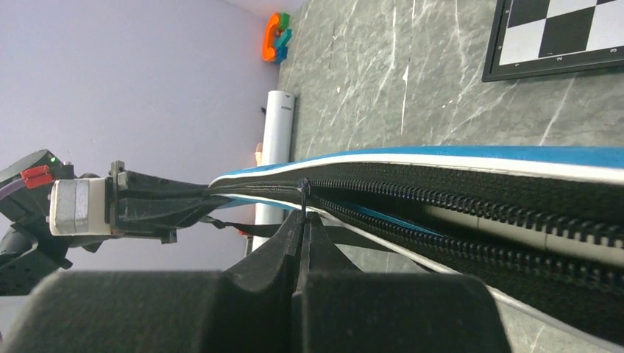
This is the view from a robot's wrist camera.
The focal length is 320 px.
<question>Which is further off, the surface at (594, 38) or the surface at (234, 216)?</question>
<answer>surface at (234, 216)</answer>
<question>Which is further off, the surface at (59, 172) or the surface at (318, 236)?</question>
<answer>surface at (59, 172)</answer>
<question>Which is further off, the surface at (562, 233) or the surface at (106, 128)?</question>
<answer>surface at (106, 128)</answer>
<question>camera to the surface at (120, 337) distance pls
I need it in m. Number only.</question>
<answer>0.03</answer>
<question>need distance the surface at (562, 233) to the surface at (234, 216)
I need it in m. Number only.</question>
<answer>0.87</answer>
